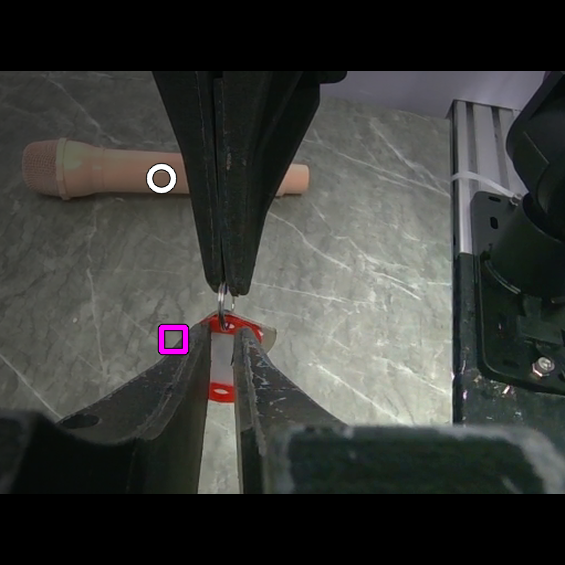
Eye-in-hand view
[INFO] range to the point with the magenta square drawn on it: 311 mm
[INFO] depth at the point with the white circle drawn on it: 386 mm
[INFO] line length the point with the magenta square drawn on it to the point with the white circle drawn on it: 147 mm
